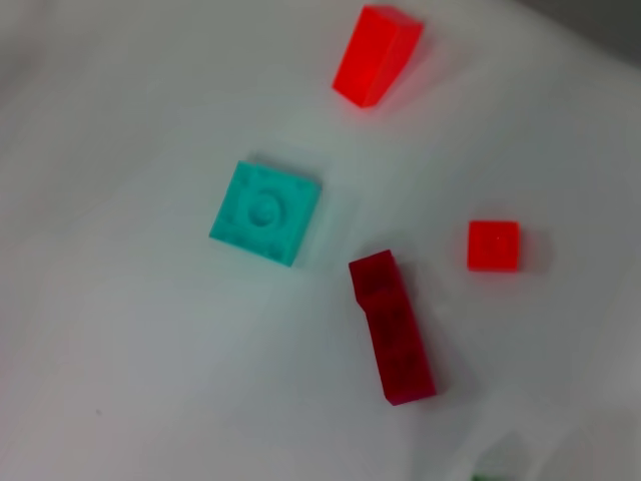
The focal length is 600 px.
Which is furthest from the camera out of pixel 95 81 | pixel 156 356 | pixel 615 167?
pixel 95 81

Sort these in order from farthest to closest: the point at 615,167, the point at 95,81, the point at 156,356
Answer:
the point at 95,81
the point at 156,356
the point at 615,167

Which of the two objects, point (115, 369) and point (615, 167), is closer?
point (615, 167)

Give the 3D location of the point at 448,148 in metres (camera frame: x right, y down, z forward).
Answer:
(0.043, -0.034, 0.218)

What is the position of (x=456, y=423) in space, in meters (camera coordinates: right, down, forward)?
(0.042, 0.059, 0.199)

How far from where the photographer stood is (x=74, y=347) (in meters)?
0.242

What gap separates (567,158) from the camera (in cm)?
20.6

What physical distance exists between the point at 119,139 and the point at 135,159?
0.012 meters

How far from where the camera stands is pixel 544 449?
7.53 inches

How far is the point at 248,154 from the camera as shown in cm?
23.8

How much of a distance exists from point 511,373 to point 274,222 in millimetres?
97

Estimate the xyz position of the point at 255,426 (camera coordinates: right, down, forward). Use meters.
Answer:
(-0.025, 0.065, 0.216)

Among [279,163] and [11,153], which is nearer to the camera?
[279,163]

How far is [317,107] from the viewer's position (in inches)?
9.23

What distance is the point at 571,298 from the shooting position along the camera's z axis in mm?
198

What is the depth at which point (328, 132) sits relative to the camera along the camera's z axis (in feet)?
0.759

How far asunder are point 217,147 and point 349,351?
0.096 meters

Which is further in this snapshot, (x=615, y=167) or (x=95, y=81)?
(x=95, y=81)

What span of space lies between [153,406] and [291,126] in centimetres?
11.8

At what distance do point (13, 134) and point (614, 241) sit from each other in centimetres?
24.7

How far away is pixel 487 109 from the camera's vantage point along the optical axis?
21.7 cm

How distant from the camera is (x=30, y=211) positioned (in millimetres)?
260

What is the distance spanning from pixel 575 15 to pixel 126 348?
204 millimetres
